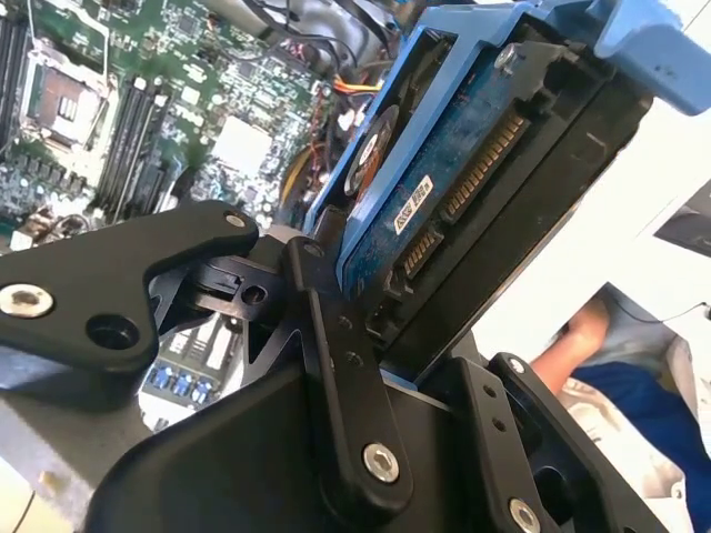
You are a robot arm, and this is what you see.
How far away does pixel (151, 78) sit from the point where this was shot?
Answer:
41.6 cm
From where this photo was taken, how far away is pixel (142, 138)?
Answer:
44.2 cm
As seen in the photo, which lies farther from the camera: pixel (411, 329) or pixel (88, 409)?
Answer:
Pixel (411, 329)
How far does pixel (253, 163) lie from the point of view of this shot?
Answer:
45.5 cm
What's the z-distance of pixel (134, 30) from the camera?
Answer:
39.6 cm
